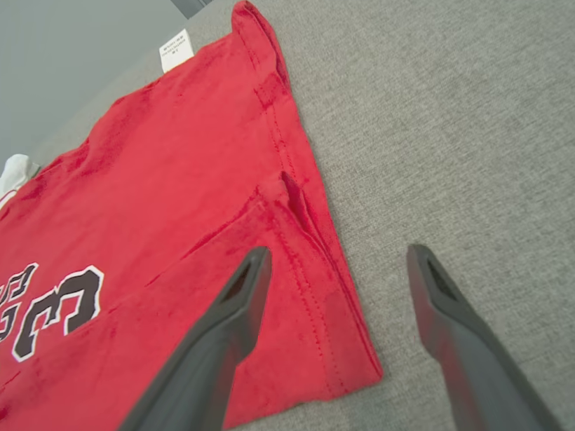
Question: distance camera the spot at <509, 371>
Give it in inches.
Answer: 2.4

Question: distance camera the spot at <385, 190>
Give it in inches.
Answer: 5.6

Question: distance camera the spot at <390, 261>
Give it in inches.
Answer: 5.0

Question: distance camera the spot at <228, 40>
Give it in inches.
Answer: 9.7

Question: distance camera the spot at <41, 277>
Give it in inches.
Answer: 9.8

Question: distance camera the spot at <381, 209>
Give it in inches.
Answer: 5.5

